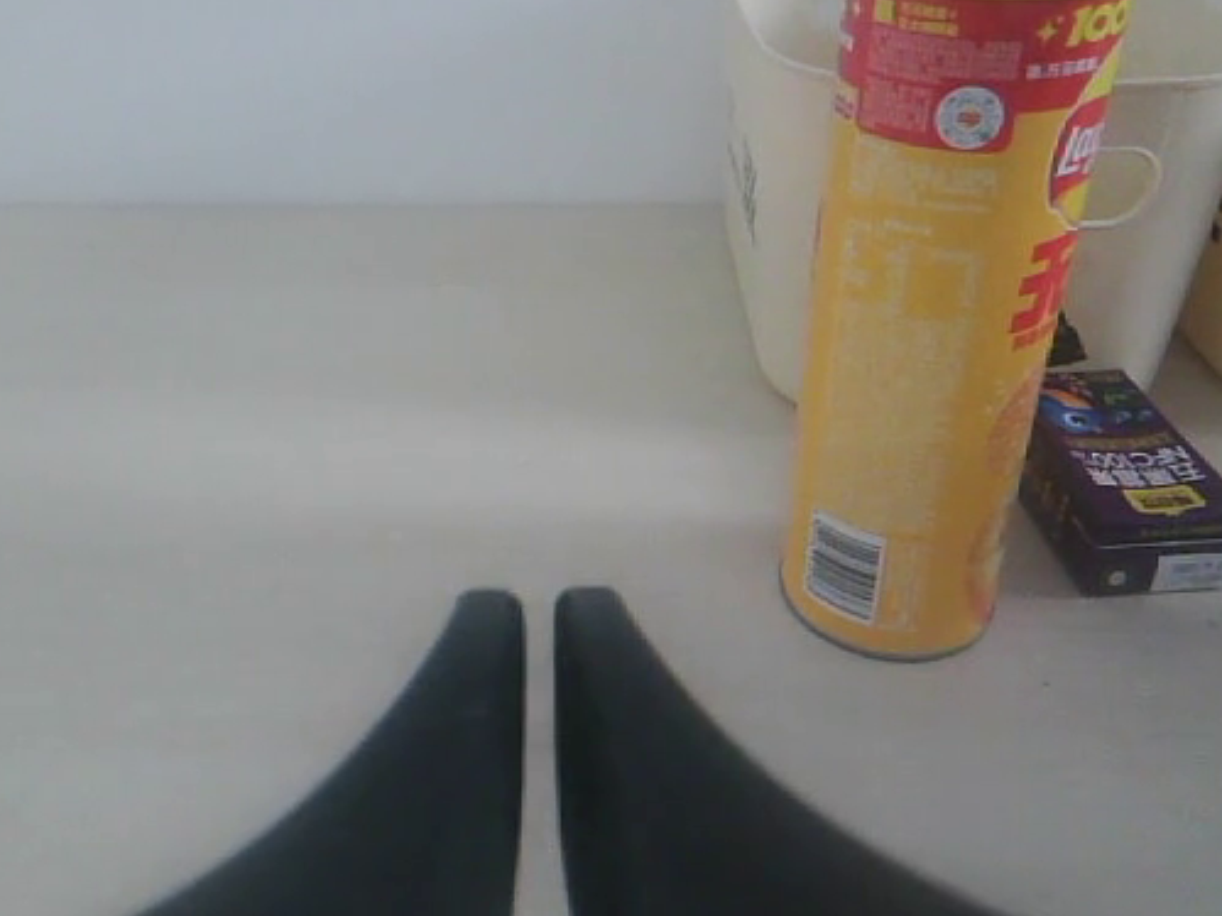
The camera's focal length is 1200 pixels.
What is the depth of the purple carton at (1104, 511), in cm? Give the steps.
True span ≈ 5.6 cm
Edge pixels: (1059, 555), (1182, 439)
Span in pixels = √((1182 − 1059)² + (555 − 439)²) = 169 px
Depth = focal length × true span ÷ span in pixels = 1200 × 5.6 ÷ 169 = 39.8 cm
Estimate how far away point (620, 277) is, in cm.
59.7
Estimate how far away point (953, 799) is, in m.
0.324
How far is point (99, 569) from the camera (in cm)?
41.6
